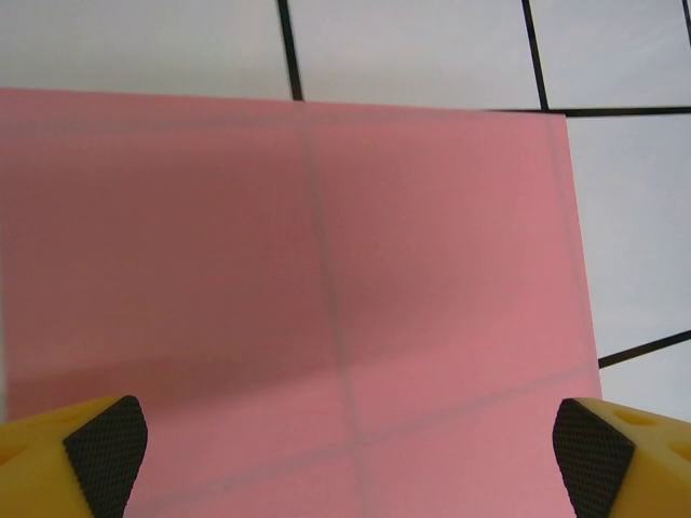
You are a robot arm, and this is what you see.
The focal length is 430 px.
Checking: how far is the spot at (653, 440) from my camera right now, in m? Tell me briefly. 0.069 m, roughly.
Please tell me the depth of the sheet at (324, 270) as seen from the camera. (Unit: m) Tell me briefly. The sheet at (324, 270) sits about 0.130 m away.
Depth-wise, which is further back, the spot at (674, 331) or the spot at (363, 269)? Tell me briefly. The spot at (674, 331) is the farther one.
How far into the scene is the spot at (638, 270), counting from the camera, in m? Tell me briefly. Looks like 0.177 m.
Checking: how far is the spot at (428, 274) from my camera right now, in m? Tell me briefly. Approximately 0.143 m.
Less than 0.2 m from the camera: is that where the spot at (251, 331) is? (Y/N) Y
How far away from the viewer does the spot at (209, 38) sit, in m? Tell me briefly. Maybe 0.124 m.
